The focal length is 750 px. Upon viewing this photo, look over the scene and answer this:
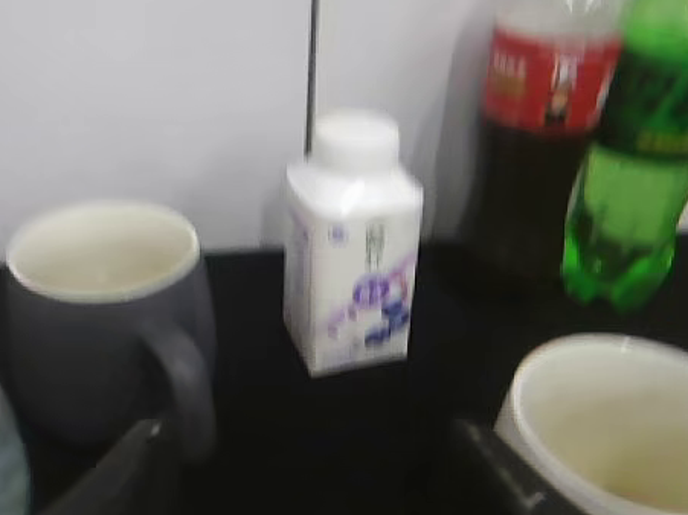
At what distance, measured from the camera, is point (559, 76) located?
0.371 m

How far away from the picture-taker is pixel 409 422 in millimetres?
349

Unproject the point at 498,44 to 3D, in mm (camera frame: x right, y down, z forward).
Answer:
(76, -106, 383)

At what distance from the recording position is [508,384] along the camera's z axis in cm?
37.7

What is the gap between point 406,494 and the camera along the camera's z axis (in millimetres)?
312

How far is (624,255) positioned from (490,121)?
0.112m

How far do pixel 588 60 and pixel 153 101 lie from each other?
227 millimetres

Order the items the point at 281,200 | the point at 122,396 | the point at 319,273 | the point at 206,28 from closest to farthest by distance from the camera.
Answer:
the point at 122,396 → the point at 319,273 → the point at 206,28 → the point at 281,200

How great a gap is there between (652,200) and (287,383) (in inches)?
8.55

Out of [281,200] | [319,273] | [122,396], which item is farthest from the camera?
[281,200]

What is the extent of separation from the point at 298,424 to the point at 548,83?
203mm

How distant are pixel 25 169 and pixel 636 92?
13.03 inches

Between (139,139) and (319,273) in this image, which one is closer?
(319,273)

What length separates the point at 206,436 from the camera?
0.287m

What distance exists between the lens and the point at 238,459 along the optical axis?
0.321 m

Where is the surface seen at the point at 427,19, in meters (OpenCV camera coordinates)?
(0.046, -0.132, 0.425)

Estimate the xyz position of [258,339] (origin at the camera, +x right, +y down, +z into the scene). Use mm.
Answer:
(-45, 43, 395)

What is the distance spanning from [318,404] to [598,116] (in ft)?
0.665

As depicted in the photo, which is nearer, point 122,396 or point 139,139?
point 122,396

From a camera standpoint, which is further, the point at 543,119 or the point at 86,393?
the point at 543,119

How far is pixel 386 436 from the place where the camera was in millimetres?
340

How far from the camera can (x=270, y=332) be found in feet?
1.316

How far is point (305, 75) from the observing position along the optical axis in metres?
0.428
